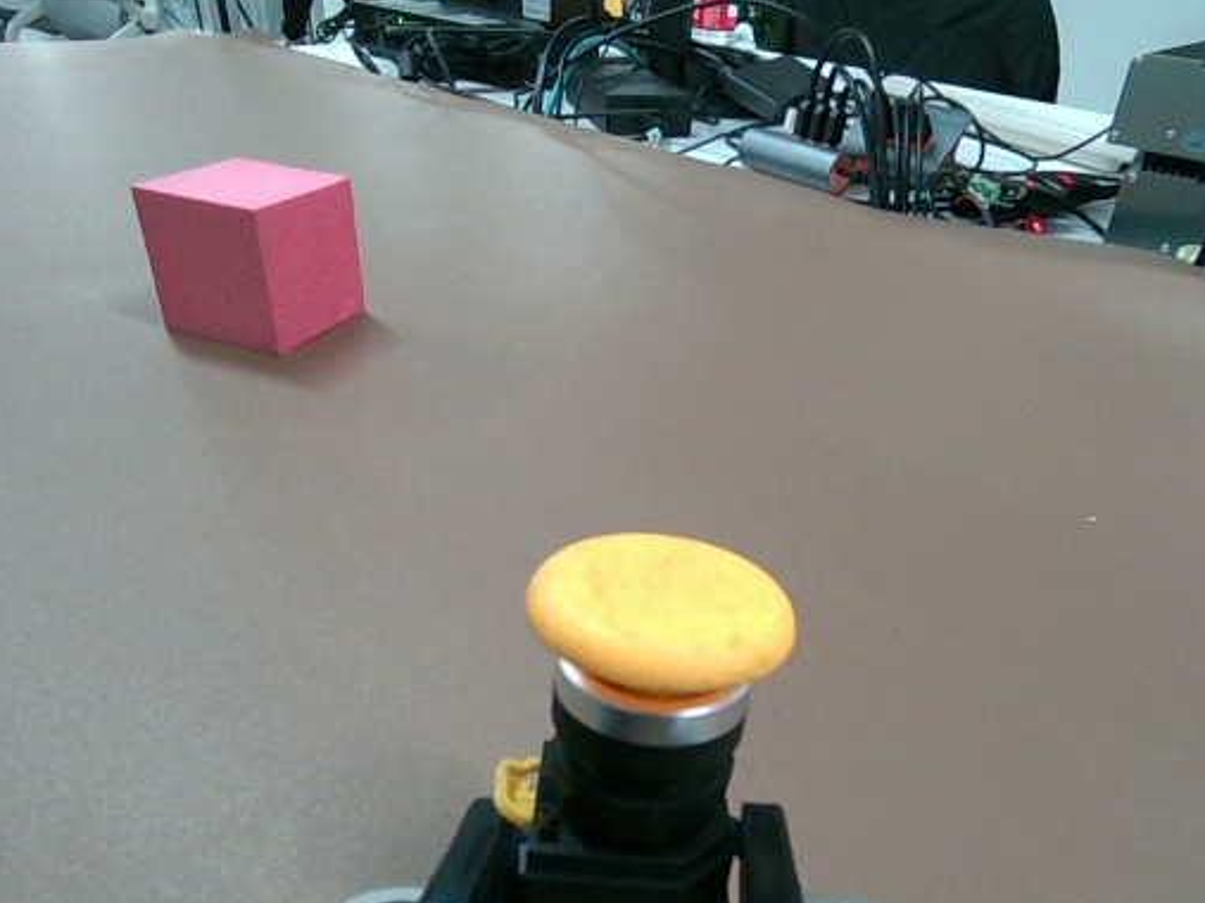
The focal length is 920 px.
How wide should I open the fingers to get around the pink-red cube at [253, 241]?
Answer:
approximately 8.2 cm
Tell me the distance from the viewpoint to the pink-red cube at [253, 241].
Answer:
approximately 34.7 cm
